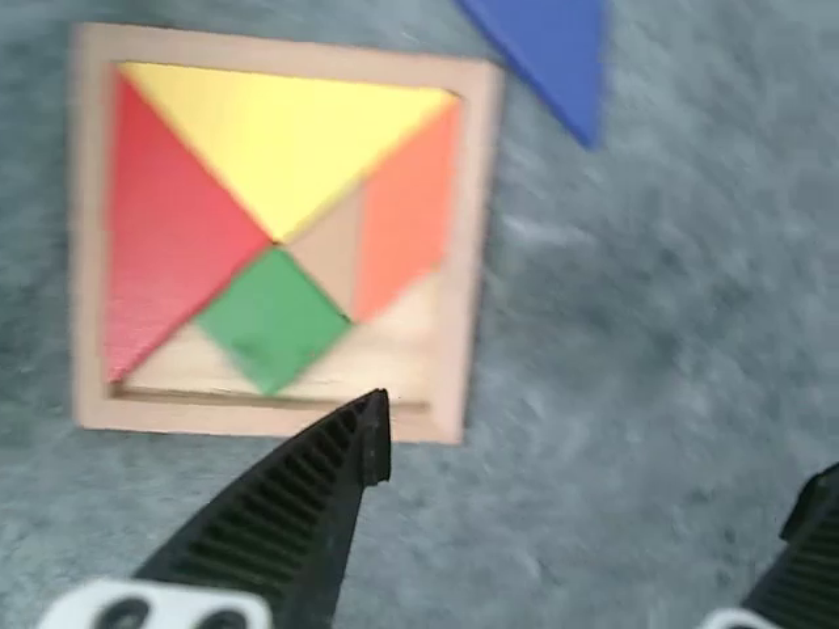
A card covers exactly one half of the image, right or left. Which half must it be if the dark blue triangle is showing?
left
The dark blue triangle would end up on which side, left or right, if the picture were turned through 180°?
left
